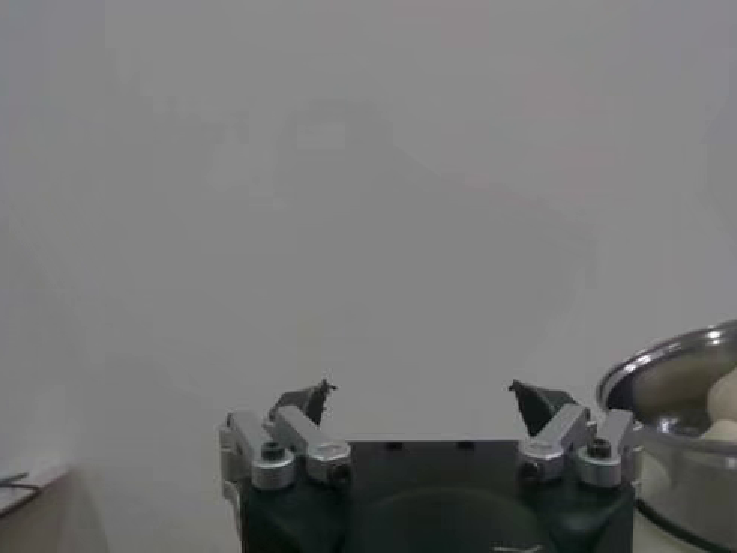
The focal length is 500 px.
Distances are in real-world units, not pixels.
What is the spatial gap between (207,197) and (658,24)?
611mm

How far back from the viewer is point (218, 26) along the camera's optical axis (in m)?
0.64

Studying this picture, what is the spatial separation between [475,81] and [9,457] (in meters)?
0.81

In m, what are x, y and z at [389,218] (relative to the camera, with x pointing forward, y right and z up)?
(0.646, 0.028, 0.075)

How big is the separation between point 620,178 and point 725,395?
30.8 centimetres

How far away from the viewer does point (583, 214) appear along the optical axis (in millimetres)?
623

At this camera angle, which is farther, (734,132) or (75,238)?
(75,238)

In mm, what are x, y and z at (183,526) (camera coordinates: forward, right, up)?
(705, -259, -352)

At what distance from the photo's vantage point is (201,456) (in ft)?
2.27

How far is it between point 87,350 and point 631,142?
77.1 cm

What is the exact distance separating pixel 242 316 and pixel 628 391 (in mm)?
472

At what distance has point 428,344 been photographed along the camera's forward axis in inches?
25.87

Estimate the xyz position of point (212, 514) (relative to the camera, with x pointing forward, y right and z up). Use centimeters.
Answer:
(70.1, -21.8, -33.3)

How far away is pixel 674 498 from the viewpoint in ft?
1.01

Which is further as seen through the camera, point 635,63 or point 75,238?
point 75,238

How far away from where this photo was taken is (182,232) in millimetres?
669

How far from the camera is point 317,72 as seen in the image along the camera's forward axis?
0.64m

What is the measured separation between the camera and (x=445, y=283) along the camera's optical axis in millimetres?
648

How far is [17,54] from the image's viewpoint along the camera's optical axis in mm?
665

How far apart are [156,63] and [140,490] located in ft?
1.90
